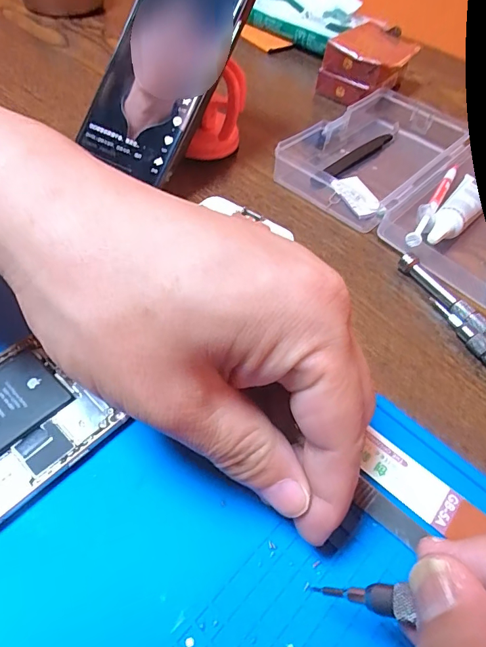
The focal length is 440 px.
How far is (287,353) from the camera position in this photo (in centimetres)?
11.6

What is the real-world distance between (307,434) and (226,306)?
0.049m

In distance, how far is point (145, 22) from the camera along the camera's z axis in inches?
11.09

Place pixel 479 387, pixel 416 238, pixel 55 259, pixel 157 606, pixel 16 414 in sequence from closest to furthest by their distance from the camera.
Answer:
pixel 55 259 → pixel 157 606 → pixel 16 414 → pixel 479 387 → pixel 416 238

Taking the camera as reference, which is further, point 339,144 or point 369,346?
point 339,144

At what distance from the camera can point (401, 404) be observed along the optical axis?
0.211m

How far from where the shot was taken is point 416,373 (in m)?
0.224

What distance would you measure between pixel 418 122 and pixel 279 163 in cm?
14.5

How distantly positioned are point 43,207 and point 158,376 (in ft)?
0.173

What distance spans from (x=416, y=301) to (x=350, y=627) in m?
0.169

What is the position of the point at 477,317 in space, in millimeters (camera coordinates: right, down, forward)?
(127, -3, 239)

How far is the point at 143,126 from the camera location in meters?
0.281

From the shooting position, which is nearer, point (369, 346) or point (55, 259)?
point (55, 259)

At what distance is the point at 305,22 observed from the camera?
1.492 feet

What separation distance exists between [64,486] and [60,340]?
0.085 meters

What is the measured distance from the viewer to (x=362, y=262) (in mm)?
273

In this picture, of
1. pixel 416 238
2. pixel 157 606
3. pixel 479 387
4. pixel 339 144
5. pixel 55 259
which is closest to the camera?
pixel 55 259

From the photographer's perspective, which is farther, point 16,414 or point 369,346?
point 369,346

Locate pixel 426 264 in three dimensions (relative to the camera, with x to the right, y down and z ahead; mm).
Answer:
(113, -36, 269)

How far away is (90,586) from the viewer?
15.7 cm

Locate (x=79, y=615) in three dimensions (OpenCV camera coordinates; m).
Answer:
(-0.056, 0.101, 0.151)

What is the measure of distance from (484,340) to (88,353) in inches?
7.95

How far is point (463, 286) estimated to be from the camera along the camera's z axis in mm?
260
